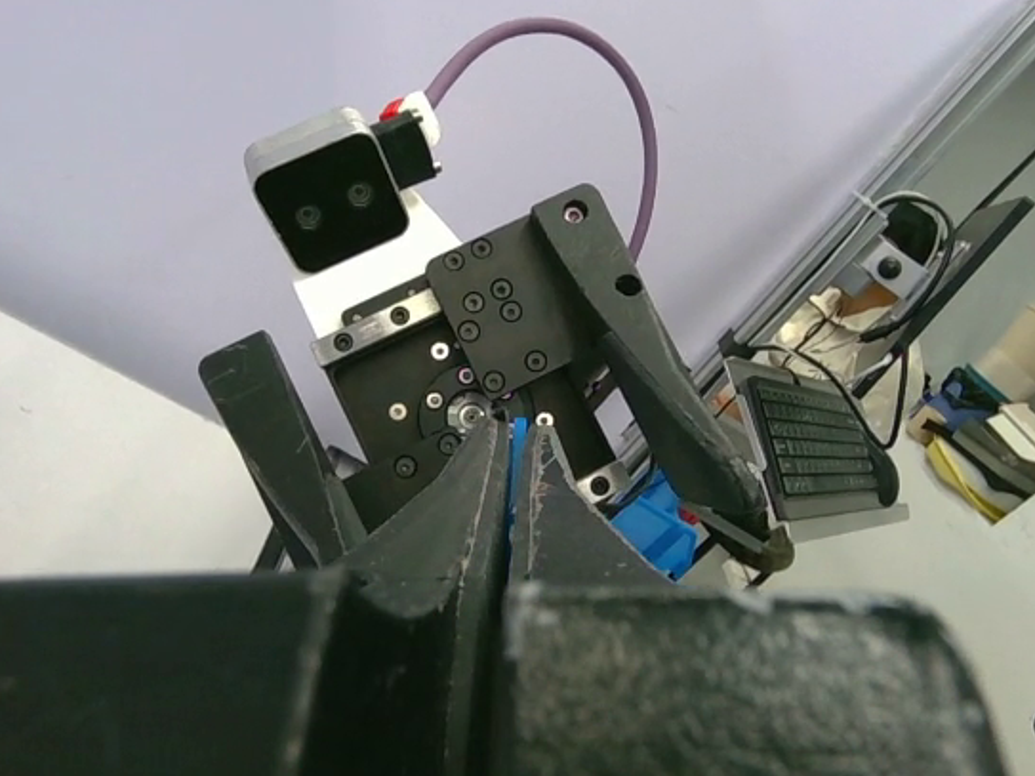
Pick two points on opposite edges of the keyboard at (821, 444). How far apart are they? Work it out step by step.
Actual size ≈ 14.7 cm
Opposite edges: (806, 385), (840, 512)
Apparent size = sqrt((840 - 806)^2 + (512 - 385)^2) = 131 px
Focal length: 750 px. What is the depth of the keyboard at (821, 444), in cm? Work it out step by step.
Depth = focal length * actual size / apparent size = 750 * 14.7 / 131 = 84.2 cm
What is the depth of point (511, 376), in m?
0.243
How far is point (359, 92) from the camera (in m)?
0.716
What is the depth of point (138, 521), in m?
0.668
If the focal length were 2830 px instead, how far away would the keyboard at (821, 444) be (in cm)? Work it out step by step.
Depth = focal length * actual size / apparent size = 2830 * 14.7 / 131 = 317.6 cm
